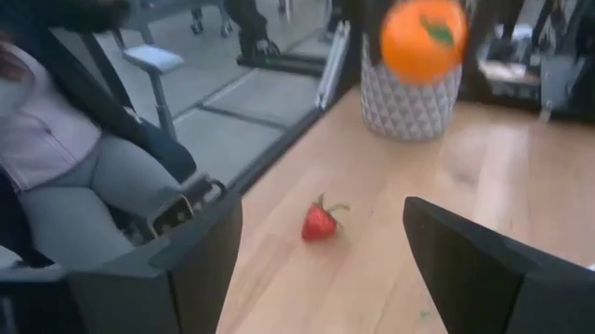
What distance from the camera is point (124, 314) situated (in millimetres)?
43

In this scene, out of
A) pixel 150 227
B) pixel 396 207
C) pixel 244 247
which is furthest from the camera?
pixel 396 207

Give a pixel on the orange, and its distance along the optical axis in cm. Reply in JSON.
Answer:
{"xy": [423, 37], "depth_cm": 17.6}

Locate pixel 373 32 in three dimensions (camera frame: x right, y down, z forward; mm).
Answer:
(53, -92, 207)

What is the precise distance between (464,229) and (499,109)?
1.586ft

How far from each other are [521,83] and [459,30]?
40.8 centimetres

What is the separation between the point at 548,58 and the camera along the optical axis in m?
0.53

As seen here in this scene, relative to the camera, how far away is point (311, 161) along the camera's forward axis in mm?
406

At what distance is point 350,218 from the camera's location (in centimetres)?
32.1

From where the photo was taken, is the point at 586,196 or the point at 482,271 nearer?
the point at 482,271

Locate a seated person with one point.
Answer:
(64, 176)

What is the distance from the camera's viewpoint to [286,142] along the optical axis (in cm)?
44.4

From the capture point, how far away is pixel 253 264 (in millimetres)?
287

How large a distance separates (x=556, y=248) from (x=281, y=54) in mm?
604

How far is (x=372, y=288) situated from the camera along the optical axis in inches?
10.14

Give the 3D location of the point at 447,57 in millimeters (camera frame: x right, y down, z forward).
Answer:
(89, -63, 175)

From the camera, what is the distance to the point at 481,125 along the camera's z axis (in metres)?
0.44

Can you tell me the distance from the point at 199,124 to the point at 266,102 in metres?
0.59
